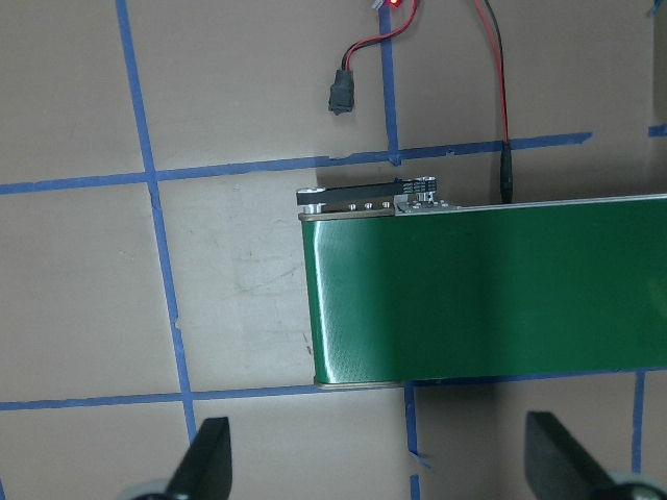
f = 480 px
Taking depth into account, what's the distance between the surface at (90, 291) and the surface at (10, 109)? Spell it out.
One hundred ninety-two millimetres

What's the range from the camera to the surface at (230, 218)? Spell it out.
Four hundred eighty-three millimetres

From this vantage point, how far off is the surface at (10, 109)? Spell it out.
Four hundred sixty-six millimetres

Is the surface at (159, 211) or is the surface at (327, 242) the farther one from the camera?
The surface at (159, 211)

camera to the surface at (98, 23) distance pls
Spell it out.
Four hundred forty-six millimetres

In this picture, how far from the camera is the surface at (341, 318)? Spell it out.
Four hundred twenty-three millimetres

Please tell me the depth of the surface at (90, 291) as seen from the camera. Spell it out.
Five hundred five millimetres

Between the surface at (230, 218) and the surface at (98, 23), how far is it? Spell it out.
Two hundred fifteen millimetres

